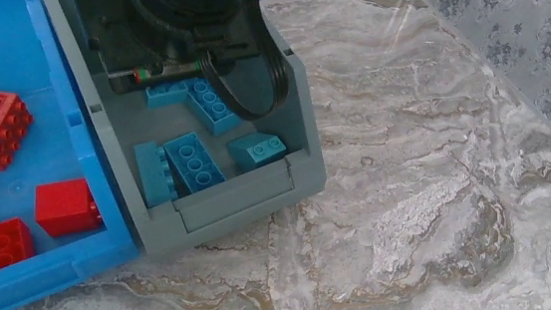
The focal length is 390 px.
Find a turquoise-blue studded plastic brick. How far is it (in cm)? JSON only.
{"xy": [190, 160], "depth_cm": 33.9}
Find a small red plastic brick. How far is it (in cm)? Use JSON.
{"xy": [2, 243], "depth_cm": 29.2}
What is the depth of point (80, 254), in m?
0.261
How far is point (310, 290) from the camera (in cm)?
32.3
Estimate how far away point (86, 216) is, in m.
0.304
